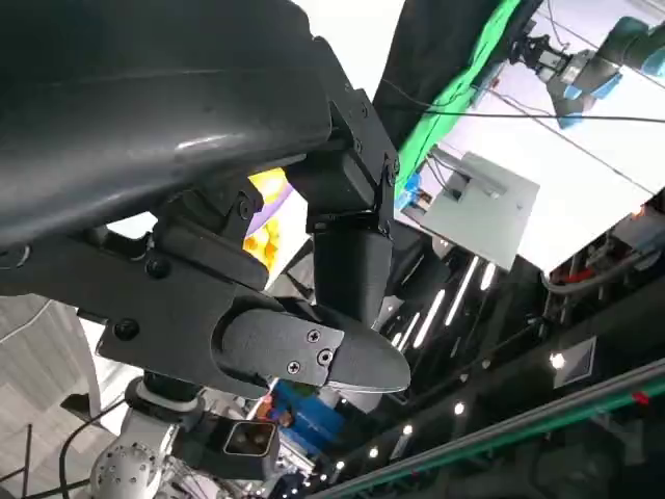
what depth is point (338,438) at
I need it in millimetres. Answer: 5568 millimetres.
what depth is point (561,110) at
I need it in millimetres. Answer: 1353 millimetres.
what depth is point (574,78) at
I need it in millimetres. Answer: 1160 millimetres.
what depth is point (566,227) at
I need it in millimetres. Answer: 2281 millimetres.
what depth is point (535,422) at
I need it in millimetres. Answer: 3104 millimetres.
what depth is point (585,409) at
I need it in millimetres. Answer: 2791 millimetres.
